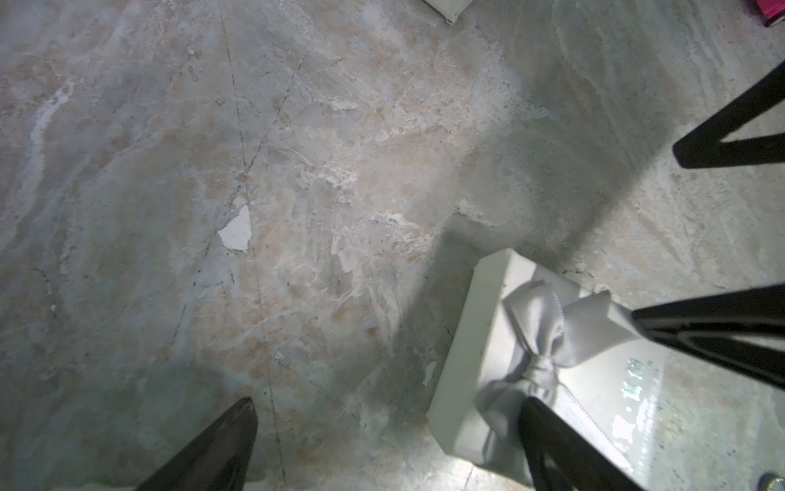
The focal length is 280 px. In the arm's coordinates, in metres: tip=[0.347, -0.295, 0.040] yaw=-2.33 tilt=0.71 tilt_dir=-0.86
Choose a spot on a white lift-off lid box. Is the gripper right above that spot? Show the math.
White lift-off lid box: at (609, 389)
Spot straight below the gripper: (381, 385)
Offset right in the picture ≈ 0.091 m
Offset up in the picture ≈ 0.001 m
Picture right, in the arm's axes = (cos(yaw), sin(yaw)) = (cos(-2.33), sin(-2.33)) = (-0.688, -0.725)
Picture up, in the arm's axes = (-sin(yaw), cos(yaw)) = (0.725, -0.688)
Move = offset right × picture right + offset up × picture up = 0.091 × (-0.688, -0.725) + 0.001 × (0.725, -0.688) = (-0.062, -0.067) m
Target = tip + move = (0.347, -0.295) + (-0.062, -0.067) = (0.285, -0.362) m
Length of the move = √((-0.062)² + (-0.067)²) = 0.091 m
Lined up (within 0.02 m)? 0.091 ≥ 0.02, so no
